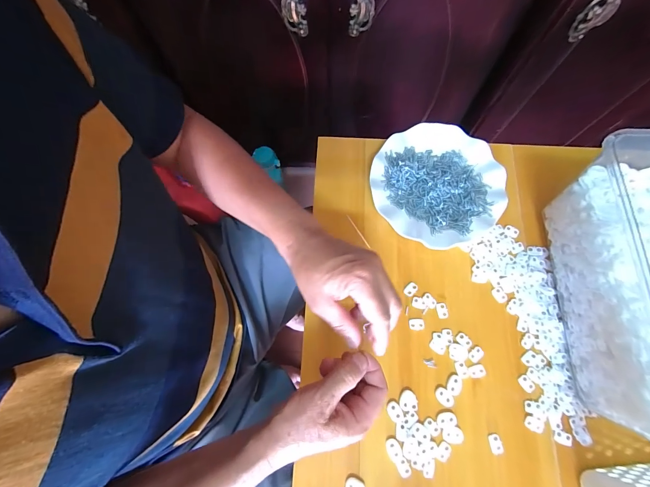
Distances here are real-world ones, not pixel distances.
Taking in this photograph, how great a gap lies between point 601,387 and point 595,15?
53.0cm

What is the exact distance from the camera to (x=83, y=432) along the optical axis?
0.686 feet

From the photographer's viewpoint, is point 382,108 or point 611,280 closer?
point 611,280

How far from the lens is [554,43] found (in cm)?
50.8

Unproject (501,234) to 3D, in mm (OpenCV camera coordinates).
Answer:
(246, -12, 414)

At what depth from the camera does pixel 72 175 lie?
198 millimetres

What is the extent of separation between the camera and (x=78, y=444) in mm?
205

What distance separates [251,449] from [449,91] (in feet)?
2.414

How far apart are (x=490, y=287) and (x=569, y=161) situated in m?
0.238

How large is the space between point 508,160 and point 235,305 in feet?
1.563

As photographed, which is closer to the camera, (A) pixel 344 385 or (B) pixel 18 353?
(B) pixel 18 353

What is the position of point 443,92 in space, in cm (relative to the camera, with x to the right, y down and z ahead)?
(26.4, -33.7, 66.3)

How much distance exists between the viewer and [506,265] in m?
0.401

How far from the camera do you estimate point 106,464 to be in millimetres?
238

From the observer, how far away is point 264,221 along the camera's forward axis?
0.320 metres

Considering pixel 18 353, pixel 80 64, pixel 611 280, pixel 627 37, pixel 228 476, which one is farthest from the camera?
pixel 627 37

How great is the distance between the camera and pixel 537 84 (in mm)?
580

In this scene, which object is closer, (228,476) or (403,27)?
(228,476)

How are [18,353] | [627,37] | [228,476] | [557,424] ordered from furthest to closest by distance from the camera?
[627,37] → [557,424] → [228,476] → [18,353]

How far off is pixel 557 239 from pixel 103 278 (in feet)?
1.608

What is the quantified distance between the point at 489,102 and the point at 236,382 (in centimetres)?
73.2

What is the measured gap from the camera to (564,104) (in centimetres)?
64.8

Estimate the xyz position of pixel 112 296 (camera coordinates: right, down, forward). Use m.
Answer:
(-0.164, 0.041, 0.228)
